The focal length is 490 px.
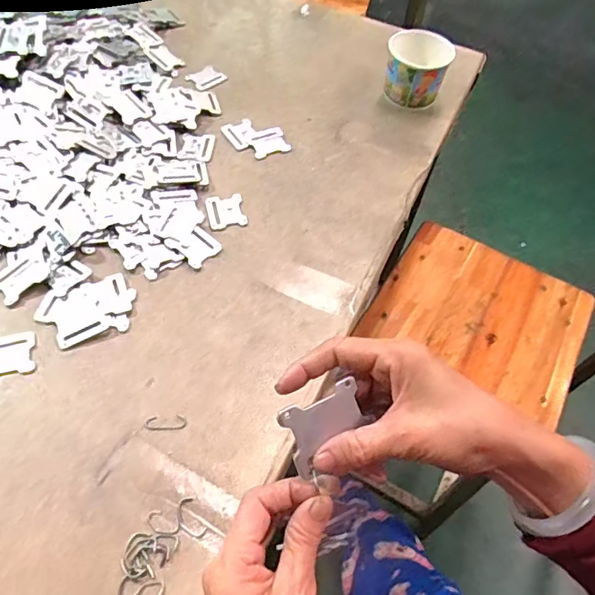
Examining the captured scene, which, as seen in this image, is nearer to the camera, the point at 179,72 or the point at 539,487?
the point at 539,487

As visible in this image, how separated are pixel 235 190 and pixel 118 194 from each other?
0.14m

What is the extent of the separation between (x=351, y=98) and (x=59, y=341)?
527 mm

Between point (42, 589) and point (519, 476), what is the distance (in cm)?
35.5

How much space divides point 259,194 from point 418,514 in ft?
2.51

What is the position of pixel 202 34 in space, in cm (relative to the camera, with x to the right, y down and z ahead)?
(-15.3, -42.1, 79.2)

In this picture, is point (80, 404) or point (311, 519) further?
point (80, 404)

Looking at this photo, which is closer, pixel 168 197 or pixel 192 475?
pixel 192 475

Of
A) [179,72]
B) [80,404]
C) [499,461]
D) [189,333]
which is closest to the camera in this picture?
[499,461]

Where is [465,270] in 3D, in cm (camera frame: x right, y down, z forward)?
(26.1, -4.2, 76.8)

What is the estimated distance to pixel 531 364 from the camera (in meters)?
0.69

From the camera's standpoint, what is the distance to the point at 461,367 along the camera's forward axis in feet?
2.24

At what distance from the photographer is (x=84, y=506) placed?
410 millimetres

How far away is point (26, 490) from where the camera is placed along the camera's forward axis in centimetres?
41.2

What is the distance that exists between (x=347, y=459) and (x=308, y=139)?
51.6 cm

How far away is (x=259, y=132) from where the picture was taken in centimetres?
67.9

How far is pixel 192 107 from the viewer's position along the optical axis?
67.4cm

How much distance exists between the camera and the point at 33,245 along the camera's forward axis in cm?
54.3

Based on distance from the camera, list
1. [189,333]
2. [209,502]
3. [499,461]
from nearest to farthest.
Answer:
[499,461] → [209,502] → [189,333]

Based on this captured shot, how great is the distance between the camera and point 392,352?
0.27 meters

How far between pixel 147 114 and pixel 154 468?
46.0 cm

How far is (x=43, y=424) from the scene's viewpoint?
44.5 centimetres

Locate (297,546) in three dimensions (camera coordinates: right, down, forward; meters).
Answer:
(0.000, 0.134, 0.267)
